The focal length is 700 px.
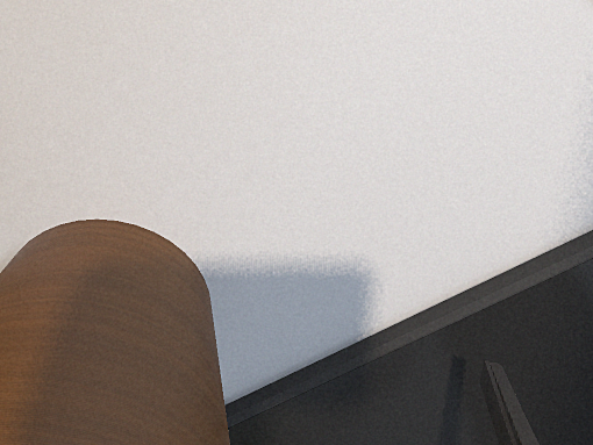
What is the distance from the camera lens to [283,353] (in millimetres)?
185

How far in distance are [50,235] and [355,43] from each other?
0.08 m

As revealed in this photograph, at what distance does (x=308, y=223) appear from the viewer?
0.16 m

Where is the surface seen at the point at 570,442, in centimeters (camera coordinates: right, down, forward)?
(7.6, 6.1, 19.6)

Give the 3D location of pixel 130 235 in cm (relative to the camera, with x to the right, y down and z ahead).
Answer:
(-3.7, 0.3, 15.7)

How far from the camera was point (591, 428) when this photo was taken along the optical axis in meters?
0.19

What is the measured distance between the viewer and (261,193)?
0.16m

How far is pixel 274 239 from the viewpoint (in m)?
0.17

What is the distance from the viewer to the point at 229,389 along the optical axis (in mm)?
191

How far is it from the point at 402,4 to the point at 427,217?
5.0 cm

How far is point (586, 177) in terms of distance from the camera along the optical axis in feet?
0.53

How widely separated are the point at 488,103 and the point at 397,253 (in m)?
0.04

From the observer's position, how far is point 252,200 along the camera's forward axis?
160 mm
